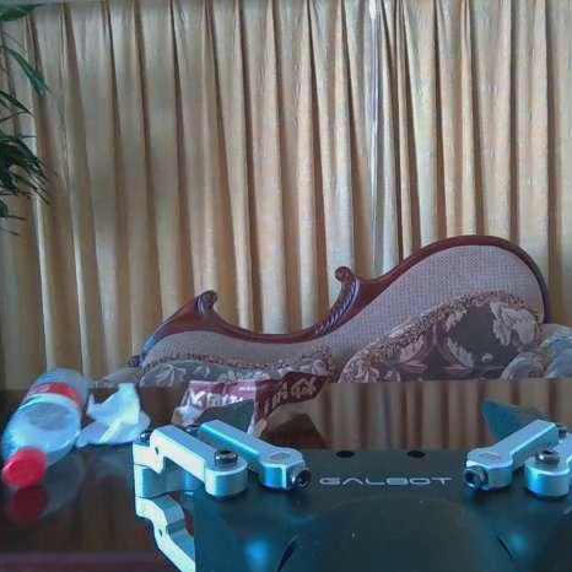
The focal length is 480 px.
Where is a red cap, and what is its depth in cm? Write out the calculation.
Pixel: (25, 467)
Edges: (23, 448), (23, 486)
Apparent span = 486 − 448 = 38 px
Actual span ≈ 3.4 cm
Depth = focal length × actual span / apparent span = 480 × 3.4 / 38 = 42.9 cm
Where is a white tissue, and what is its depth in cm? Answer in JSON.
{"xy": [120, 420], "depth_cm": 53.8}
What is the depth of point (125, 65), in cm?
241.1
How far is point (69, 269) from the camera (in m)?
2.508
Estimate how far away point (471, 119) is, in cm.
240.0
